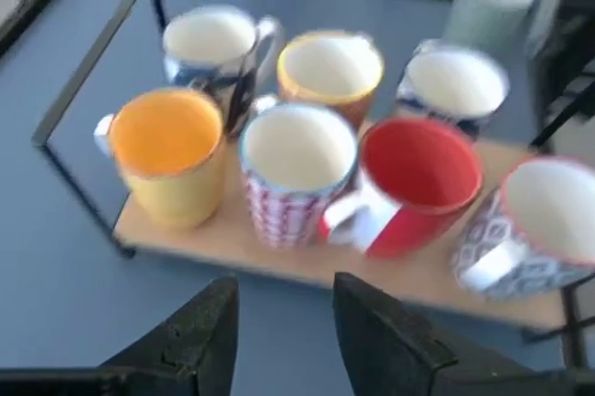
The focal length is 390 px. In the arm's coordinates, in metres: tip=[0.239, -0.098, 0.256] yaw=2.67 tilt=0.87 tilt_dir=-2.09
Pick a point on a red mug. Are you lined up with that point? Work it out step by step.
Red mug: at (420, 180)
Spot straight below the gripper: (248, 391)
Offset right in the picture ≈ 0.130 m
Offset up in the picture ≈ 0.141 m
Picture right, in the arm's axes = (cos(yaw), sin(yaw)) = (cos(2.67), sin(2.67)) = (-0.891, 0.454)
Picture up, in the arm's axes = (-sin(yaw), cos(yaw)) = (-0.454, -0.891)
Move = offset right * picture right + offset up * picture up = 0.130 * (-0.891, 0.454) + 0.141 * (-0.454, -0.891) = (-0.180, -0.067) m
New position = tip + move = (0.239, -0.098) + (-0.180, -0.067) = (0.059, -0.165) m
Distance to move = sqrt((-0.180)^2 + (-0.067)^2) = 0.192 m
Lined up (within 0.02 m)? 0.192 >= 0.02, so no
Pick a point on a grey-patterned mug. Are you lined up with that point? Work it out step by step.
Grey-patterned mug: at (554, 229)
Spot straight below the gripper: (248, 391)
Offset right in the picture ≈ 0.216 m
Offset up in the picture ≈ 0.093 m
Picture right, in the arm's axes = (cos(yaw), sin(yaw)) = (cos(2.67), sin(2.67)) = (-0.891, 0.454)
Picture up, in the arm's axes = (-sin(yaw), cos(yaw)) = (-0.454, -0.891)
Move = offset right * picture right + offset up * picture up = 0.216 * (-0.891, 0.454) + 0.093 * (-0.454, -0.891) = (-0.235, 0.015) m
New position = tip + move = (0.239, -0.098) + (-0.235, 0.015) = (0.004, -0.083) m
Distance to move = sqrt((-0.235)^2 + 0.015^2) = 0.235 m
Lined up (within 0.02 m)? 0.235 >= 0.02, so no
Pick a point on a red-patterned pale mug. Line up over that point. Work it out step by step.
Red-patterned pale mug: at (297, 169)
Spot straight below the gripper: (248, 391)
Offset right in the picture ≈ 0.030 m
Offset up in the picture ≈ 0.133 m
Picture right, in the arm's axes = (cos(yaw), sin(yaw)) = (cos(2.67), sin(2.67)) = (-0.891, 0.454)
Picture up, in the arm's axes = (-sin(yaw), cos(yaw)) = (-0.454, -0.891)
Move = offset right * picture right + offset up * picture up = 0.030 * (-0.891, 0.454) + 0.133 * (-0.454, -0.891) = (-0.087, -0.105) m
New position = tip + move = (0.239, -0.098) + (-0.087, -0.105) = (0.152, -0.203) m
Distance to move = sqrt((-0.087)^2 + (-0.105)^2) = 0.136 m
Lined up already (within 0.02 m)? 0.136 >= 0.02, so no
